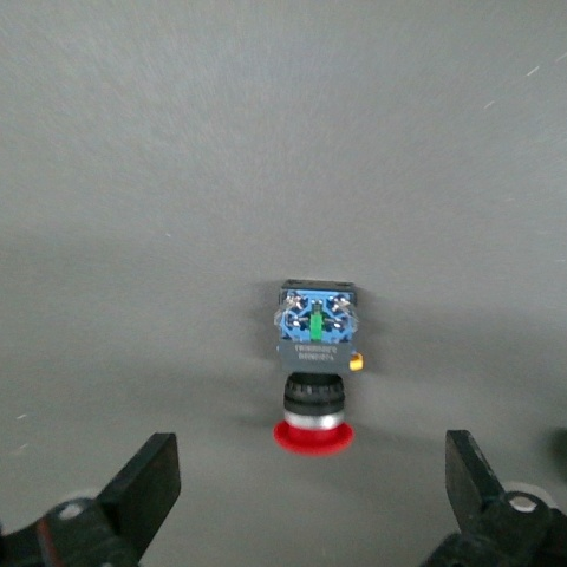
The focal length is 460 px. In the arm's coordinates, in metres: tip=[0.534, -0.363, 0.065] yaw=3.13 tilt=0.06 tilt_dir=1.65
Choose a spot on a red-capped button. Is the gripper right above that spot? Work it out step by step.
Red-capped button: pixel (313, 359)
Spot straight below the gripper: (319, 411)
Gap right in the picture ≈ -0.002 m
Gap up in the picture ≈ 0.024 m
Picture right, in the arm's axes = (cos(yaw), sin(yaw)) = (cos(3.13), sin(3.13)) = (-1.000, 0.012)
Picture up, in the arm's axes = (-sin(yaw), cos(yaw)) = (-0.012, -1.000)
Move = gap right · picture right + gap up · picture up = -0.002 · (-1.000, 0.012) + 0.024 · (-0.012, -1.000) = (0.002, -0.024) m
New position = tip + move = (0.534, -0.363) + (0.002, -0.024) = (0.536, -0.387) m
Distance to move = √(0.002² + (-0.024)²) = 0.024 m
Lined up (within 0.02 m)? 0.024 ≥ 0.02, so no
